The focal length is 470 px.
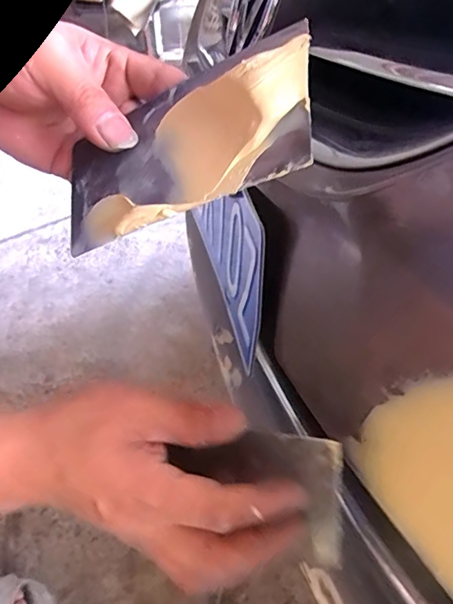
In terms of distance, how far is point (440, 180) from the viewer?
0.640 feet

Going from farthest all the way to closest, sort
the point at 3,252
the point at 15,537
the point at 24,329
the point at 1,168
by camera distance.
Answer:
1. the point at 1,168
2. the point at 3,252
3. the point at 24,329
4. the point at 15,537

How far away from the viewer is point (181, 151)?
0.222 m

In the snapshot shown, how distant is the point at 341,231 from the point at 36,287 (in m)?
1.163

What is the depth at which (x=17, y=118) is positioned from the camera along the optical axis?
258 millimetres

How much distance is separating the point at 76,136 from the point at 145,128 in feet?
0.172

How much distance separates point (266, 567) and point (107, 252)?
47.02 inches

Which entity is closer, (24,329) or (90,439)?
(90,439)

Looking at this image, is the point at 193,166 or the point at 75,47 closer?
the point at 193,166

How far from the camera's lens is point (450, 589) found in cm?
21.4

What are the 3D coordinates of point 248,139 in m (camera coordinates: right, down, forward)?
(0.009, -0.069, 0.200)

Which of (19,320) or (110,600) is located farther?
(19,320)

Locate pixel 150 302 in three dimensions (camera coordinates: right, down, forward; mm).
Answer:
(-214, 1, 1330)

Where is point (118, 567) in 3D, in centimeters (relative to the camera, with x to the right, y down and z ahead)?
(-15.8, 38.9, 68.7)

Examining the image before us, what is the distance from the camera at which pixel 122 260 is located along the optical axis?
1.583 m

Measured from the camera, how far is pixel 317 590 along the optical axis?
0.363m

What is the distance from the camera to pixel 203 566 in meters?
0.221

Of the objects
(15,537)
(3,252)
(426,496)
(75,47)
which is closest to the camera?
(426,496)

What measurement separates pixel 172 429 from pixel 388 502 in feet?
0.389

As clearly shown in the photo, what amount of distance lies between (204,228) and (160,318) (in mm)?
737

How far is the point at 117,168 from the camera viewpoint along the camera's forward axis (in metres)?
0.238

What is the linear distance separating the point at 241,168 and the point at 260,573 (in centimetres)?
63.7

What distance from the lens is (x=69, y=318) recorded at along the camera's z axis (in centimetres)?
128.0
